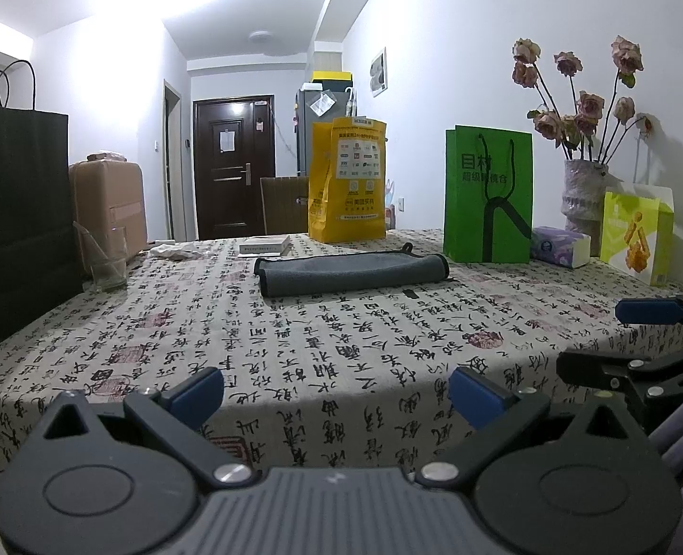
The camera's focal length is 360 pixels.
| the spot at pixel (325, 486) z-depth | 2.1 inches |
| camera range to the spot at pixel (164, 82) | 122.7 inches |
| the spot at pixel (191, 156) vs the spot at pixel (546, 195) depth delta | 139.4 inches |
| distance between the spot at pixel (337, 196) and the spot at pixel (191, 156) | 180.2 inches |
| lens-to-spot at pixel (419, 155) distance | 79.4 inches |
| depth reading for the spot at pixel (337, 196) | 33.4 inches |
| the spot at pixel (594, 145) depth value | 27.1 inches |
